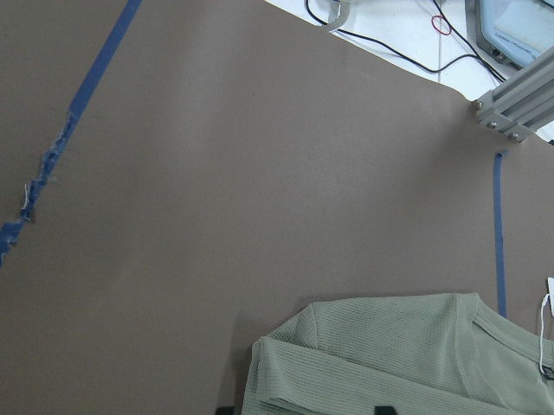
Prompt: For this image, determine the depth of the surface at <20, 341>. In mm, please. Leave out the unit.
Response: 230

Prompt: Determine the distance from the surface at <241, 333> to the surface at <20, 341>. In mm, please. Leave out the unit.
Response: 132

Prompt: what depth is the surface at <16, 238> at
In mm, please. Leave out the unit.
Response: 248

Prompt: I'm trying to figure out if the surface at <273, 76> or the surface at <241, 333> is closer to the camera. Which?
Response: surface at <241, 333>

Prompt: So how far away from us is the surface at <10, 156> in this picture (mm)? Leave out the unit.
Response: 263

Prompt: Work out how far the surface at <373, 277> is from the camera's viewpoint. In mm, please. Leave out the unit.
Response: 334

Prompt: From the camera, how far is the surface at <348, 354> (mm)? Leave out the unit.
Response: 299

